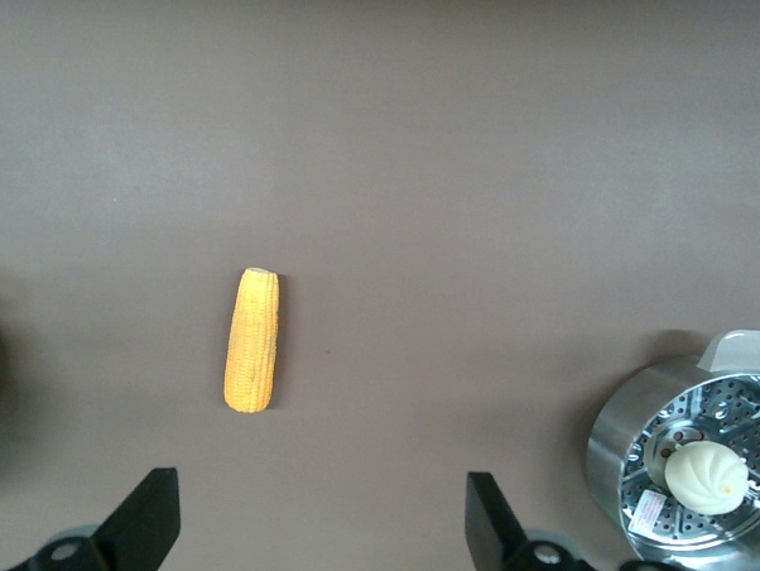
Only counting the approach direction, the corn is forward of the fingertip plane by 34.5 centimetres.
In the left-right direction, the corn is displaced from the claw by 9.6 centimetres to the left.
